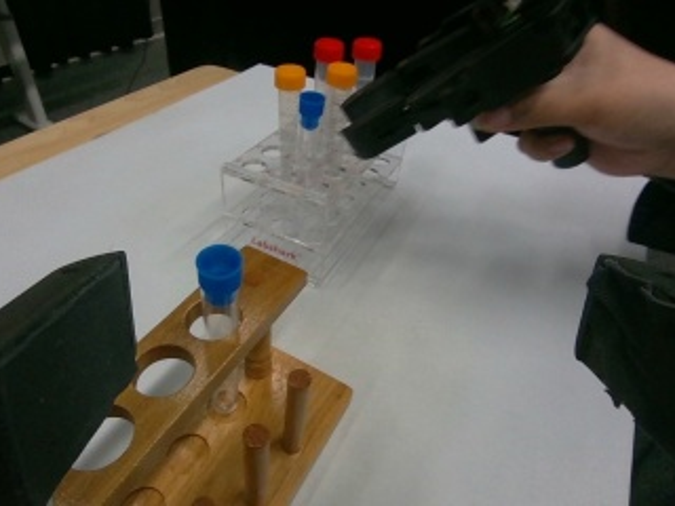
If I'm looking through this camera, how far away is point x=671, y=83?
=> The camera is 247 mm from point x=671, y=83.
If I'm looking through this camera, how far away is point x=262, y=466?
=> The camera is 172 mm from point x=262, y=466.
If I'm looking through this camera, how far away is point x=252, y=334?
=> The camera is 182 mm from point x=252, y=334.
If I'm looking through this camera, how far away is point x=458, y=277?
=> The camera is 346 mm from point x=458, y=277.
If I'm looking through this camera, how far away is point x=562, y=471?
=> The camera is 241 mm from point x=562, y=471.
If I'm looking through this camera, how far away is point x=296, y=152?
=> The camera is 325 mm from point x=296, y=152.
